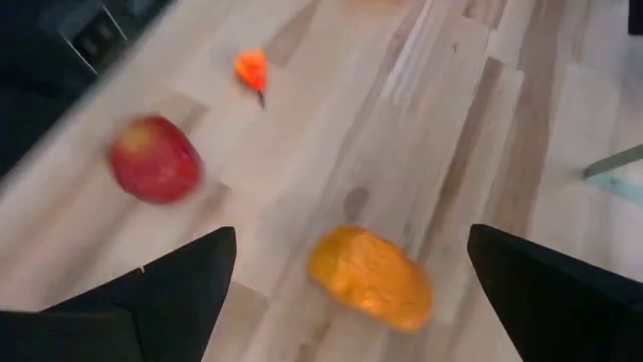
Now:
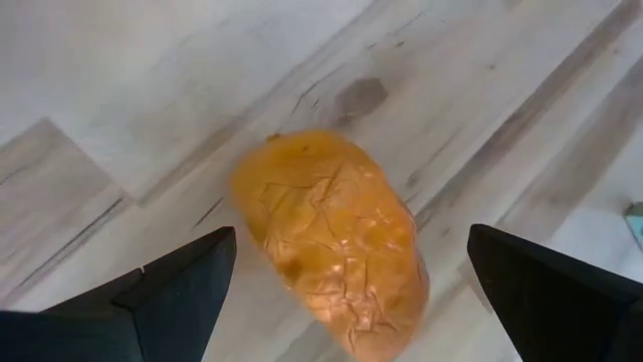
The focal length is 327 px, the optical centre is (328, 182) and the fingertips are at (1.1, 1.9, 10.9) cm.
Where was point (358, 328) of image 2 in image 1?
[392, 309]
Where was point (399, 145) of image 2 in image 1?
[388, 214]
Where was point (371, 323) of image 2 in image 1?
[399, 305]
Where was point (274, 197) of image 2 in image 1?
[326, 263]
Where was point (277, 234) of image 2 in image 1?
[334, 279]
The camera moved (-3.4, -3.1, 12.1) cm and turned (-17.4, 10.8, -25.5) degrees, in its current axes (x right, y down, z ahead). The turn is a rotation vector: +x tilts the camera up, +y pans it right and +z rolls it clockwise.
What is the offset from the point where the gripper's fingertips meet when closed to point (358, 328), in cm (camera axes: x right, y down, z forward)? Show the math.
In image 1: (392, 309)
Lens distortion: small
Corrected for the turn = (392, 309) rotated by (17.4, -10.8, 25.5) degrees = (294, 207)
Shift in y = 207 - 328 = -121 px
Pixels from centre = 207 - 182 = 25 px
Depth = (focal length * move down - pixels from centre * move ahead) / shift = (327 * (-3.1) - 25 * 12.1) / (-121) = (-1013.7 - 302.5) / (-121) = -1316.2 / (-121) = 10.9 cm
Right of the camera = (x - centre x) * depth / focal length = (358 - 328) * 10.9 / 327 = 1.0 cm
Down from the camera = (y - centre y) * depth / focal length = (328 - 182) * 10.9 / 327 = 4.9 cm
From the fingertips = (right, down, depth) - fingertips = (1.0, 4.9, 10.9) - (1.1, 1.9, 10.9) = (-0.1, 3.0, 0.0) cm
Would the fingertips close on that exact spot? no
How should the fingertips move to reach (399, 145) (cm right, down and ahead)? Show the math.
In image 1: (388, 214)
Lens distortion: small
Corrected for the turn = (388, 214) rotated by (17.4, -10.8, 25.5) degrees = (330, 126)
Shift in x = 330 - 399 = -69 px
Pixels from centre = 330 - 328 = 2 px
Depth = (focal length * move right - pixels from centre * move ahead) / shift = (327 * (-3.4) - 2 * 12.1) / (-69) = (-1111.8 - 24.2) / (-69) = -1136 / (-69) = 16.5 cm
Right of the camera = (x - centre x) * depth / focal length = (399 - 328) * 16.5 / 327 = 3.6 cm
Down from the camera = (y - centre y) * depth / focal length = (145 - 182) * 16.5 / 327 = -1.9 cm
From the fingertips = (right, down, depth) - fingertips = (3.6, -1.9, 16.5) - (1.1, 1.9, 10.9) = (2.5, -3.8, 5.6) cm
Would the fingertips close on that exact spot? no
